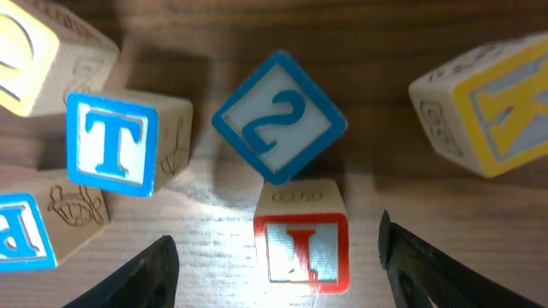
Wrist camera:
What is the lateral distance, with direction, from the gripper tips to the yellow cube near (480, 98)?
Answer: Around 5.7 centimeters to the right.
